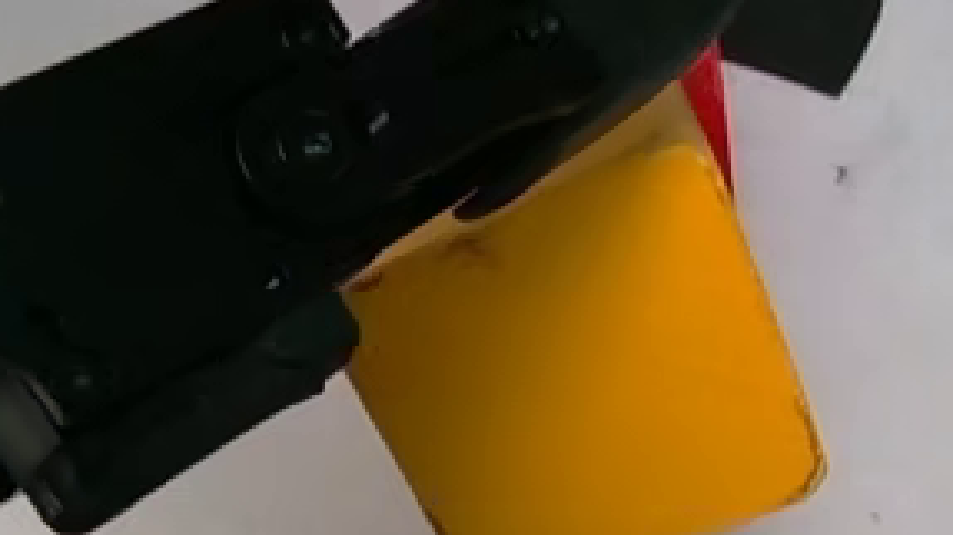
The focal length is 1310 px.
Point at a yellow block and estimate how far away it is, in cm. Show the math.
Location: (592, 367)
Edges: (371, 412), (762, 281)
Size in pixels = √((762 − 371)² + (412 − 281)²) = 412 px
Actual size ≈ 4.7 cm
Depth = focal length × actual size ÷ size in pixels = 1310 × 4.7 ÷ 412 = 14.9 cm
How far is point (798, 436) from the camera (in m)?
0.152
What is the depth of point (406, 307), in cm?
14.6
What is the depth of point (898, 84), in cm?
22.9
